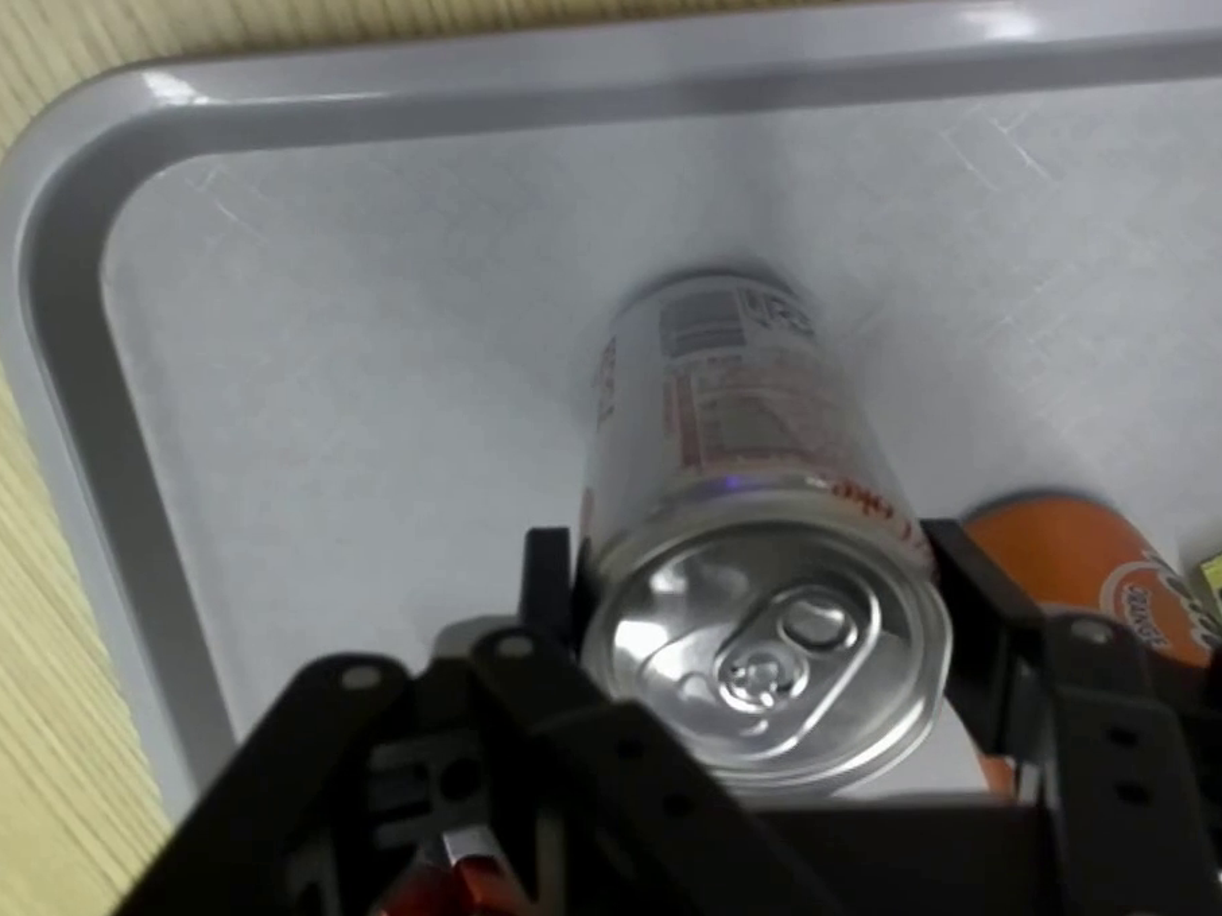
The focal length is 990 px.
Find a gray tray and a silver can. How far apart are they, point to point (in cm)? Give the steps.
Gray tray: at (322, 244), depth ~ 22.0 cm
Silver can: at (765, 631), depth ~ 14.5 cm
Difference across the image ~ 11.2 cm
Depth difference = 22.0 - 14.5 = 7.5 cm
Distance = sqrt(difference across the image**2 + depth difference**2) = sqrt(11.2**2 + 7.5**2) = 13.5 cm
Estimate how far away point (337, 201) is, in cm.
21.5
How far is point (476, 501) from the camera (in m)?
0.247
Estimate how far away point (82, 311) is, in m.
0.219
